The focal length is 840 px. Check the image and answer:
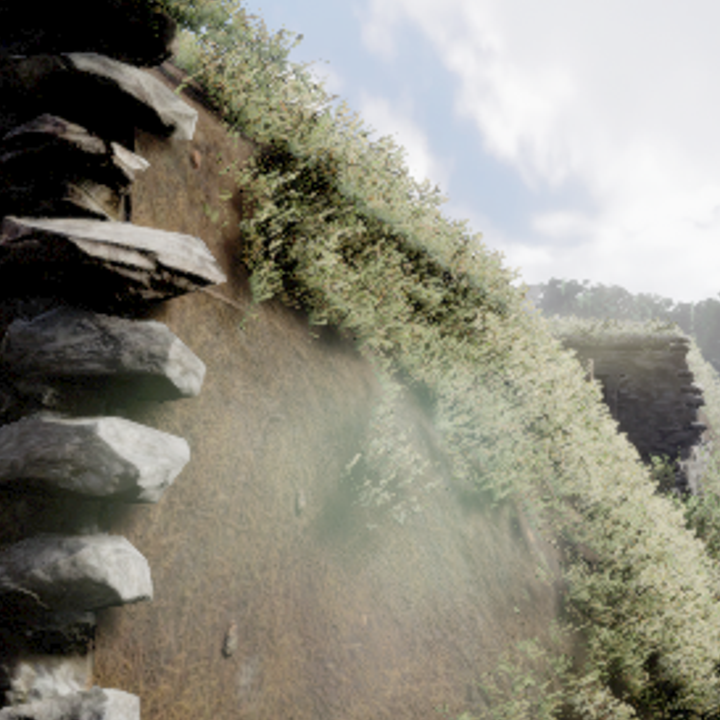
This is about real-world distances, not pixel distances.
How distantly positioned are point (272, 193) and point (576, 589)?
2081 millimetres

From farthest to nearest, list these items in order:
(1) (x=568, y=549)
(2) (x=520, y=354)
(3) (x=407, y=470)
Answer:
(2) (x=520, y=354)
(1) (x=568, y=549)
(3) (x=407, y=470)

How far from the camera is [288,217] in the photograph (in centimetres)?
302

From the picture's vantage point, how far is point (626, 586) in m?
3.75

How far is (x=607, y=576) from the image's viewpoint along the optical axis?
3768 millimetres

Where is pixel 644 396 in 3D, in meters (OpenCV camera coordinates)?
(5.51, 0.72, 15.58)

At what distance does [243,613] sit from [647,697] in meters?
2.02

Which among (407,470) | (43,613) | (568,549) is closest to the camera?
(43,613)

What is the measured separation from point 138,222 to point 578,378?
415cm

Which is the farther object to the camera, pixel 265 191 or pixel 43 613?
pixel 265 191

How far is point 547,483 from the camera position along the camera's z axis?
4040 millimetres

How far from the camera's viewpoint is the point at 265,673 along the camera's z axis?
2370mm

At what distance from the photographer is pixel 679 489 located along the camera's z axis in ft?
39.7

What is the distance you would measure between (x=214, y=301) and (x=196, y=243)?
346mm

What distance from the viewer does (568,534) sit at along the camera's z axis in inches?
154

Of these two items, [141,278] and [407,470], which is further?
[407,470]

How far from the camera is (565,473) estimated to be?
4354 mm

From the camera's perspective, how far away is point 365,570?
2.78 m

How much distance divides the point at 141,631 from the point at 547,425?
101 inches

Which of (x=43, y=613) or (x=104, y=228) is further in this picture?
(x=104, y=228)

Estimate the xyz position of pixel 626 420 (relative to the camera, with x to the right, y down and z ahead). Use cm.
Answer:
(516, 118, 1565)

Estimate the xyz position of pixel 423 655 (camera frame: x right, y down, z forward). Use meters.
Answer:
(0.22, 0.97, 2.76)

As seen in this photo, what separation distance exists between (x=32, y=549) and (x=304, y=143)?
2.00 meters
